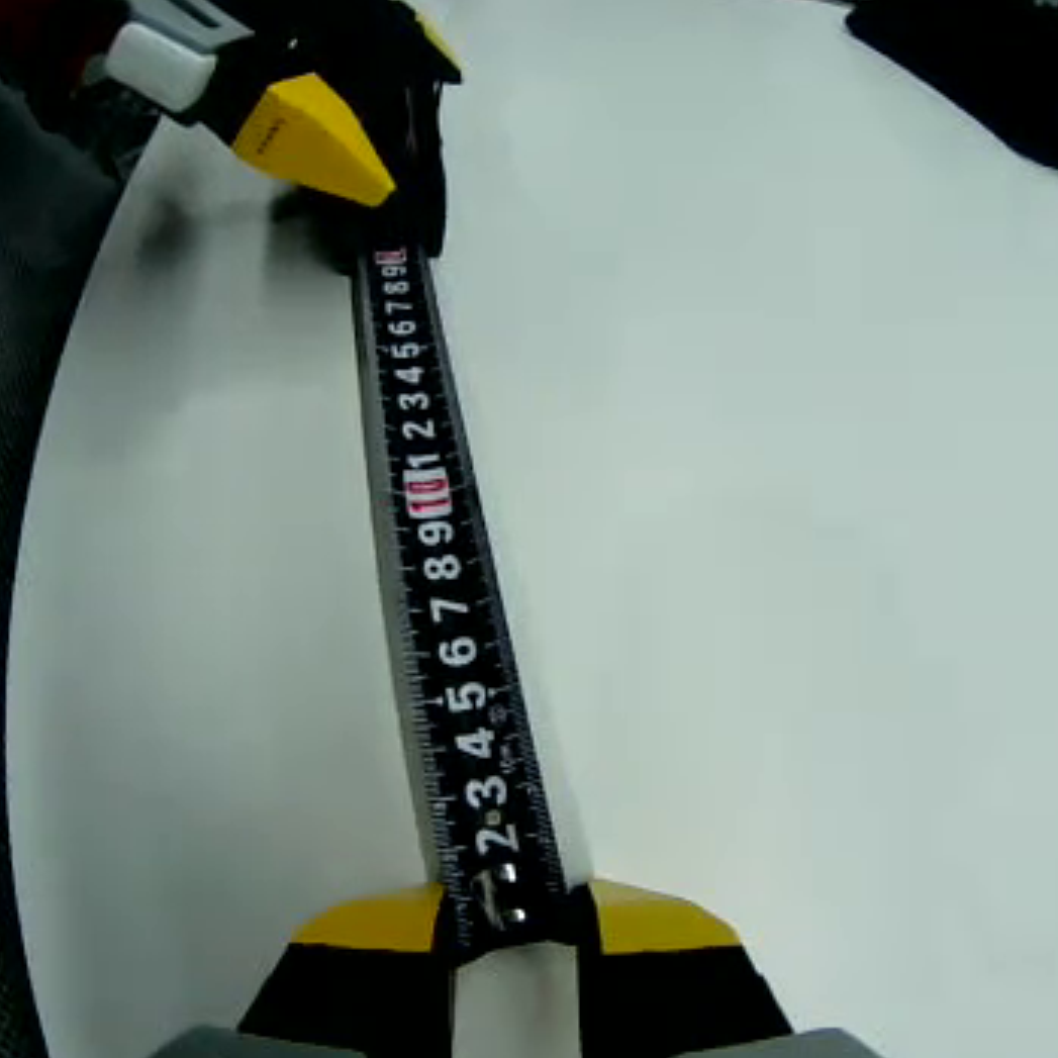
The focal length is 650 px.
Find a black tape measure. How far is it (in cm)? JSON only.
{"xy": [462, 704], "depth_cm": 13.0}
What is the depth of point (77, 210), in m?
0.232
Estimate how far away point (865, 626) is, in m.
0.147
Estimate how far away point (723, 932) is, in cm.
8.5
